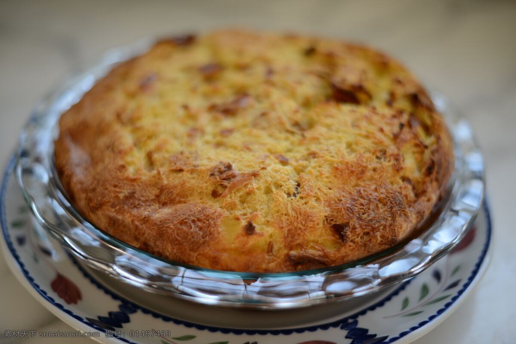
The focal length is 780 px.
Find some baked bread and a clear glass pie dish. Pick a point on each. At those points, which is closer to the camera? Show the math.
Baked bread: at (256, 150), depth ≈ 44.1 cm
Clear glass pie dish: at (236, 283), depth ≈ 38.8 cm
Compare the depths: 38.8 < 44.1
Answer: clear glass pie dish
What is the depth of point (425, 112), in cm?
47.4
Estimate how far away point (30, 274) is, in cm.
43.7
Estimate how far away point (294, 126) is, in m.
0.458
